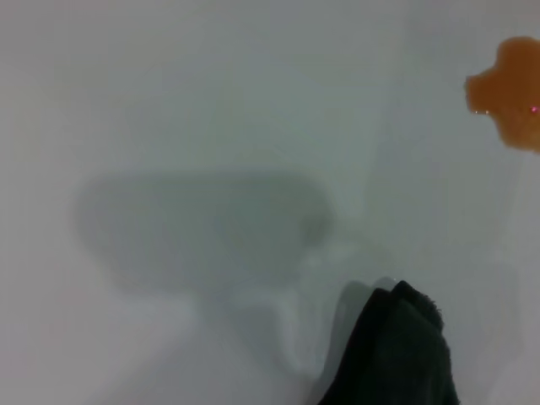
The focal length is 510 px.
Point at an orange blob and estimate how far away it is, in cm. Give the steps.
Pixel: (510, 94)
Endpoints: (502, 42), (502, 140)
Size in the image = 140 − 42 = 98 px
True size ≈ 4.6 cm
Distance = focal length × true size ÷ size in the image = 510 × 4.6 ÷ 98 = 23.9 cm
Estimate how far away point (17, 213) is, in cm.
21.7
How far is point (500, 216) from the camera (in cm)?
21.9
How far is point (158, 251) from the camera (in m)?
0.214
